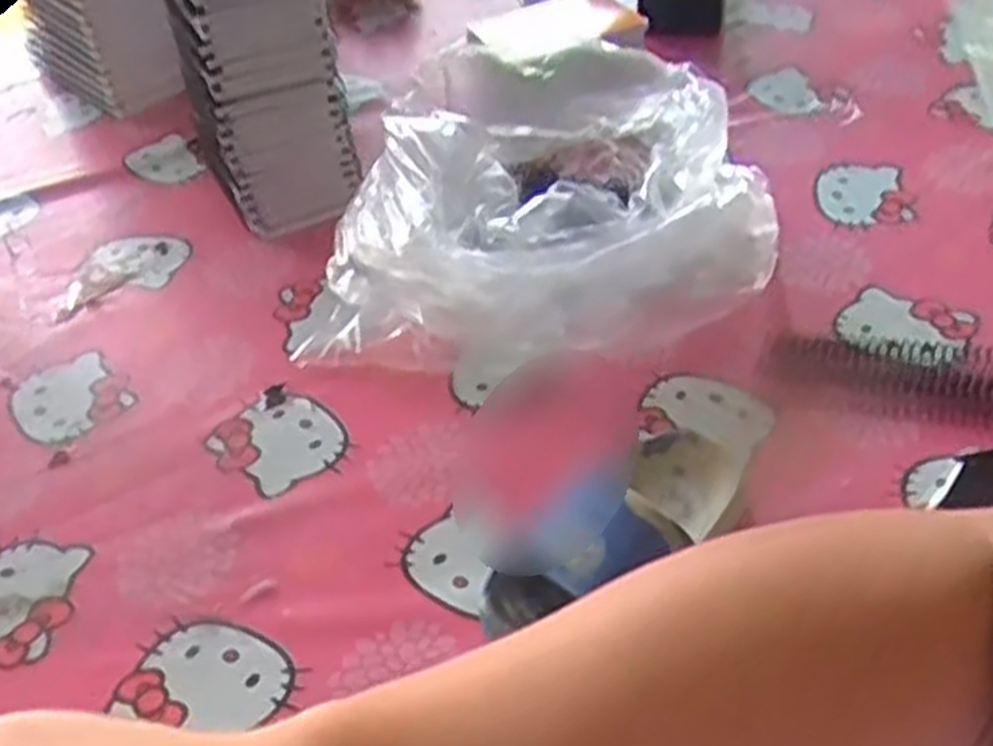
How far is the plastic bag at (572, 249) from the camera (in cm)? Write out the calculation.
Opposite edges: (335, 230), (777, 221)
Actual size ≈ 30.8 cm
Size in pixels = √((777 - 335)² + (230 - 221)²) = 442 px
Focal length ≈ 1050 px
Depth = focal length × actual size / size in pixels = 1050 × 30.8 / 442 = 73.2 cm
